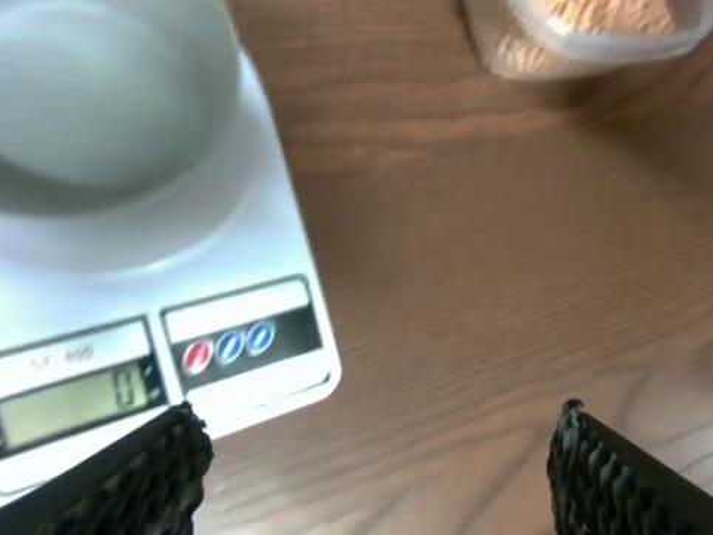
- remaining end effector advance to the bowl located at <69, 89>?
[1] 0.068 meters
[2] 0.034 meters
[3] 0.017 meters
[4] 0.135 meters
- 4
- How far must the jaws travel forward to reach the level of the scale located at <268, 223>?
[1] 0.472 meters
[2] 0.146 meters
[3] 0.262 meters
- 2
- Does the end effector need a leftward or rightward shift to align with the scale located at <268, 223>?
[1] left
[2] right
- 1
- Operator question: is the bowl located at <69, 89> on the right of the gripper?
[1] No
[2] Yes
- 1
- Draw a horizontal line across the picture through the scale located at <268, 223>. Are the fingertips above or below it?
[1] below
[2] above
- 1
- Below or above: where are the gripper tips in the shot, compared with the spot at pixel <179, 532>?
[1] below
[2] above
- 2
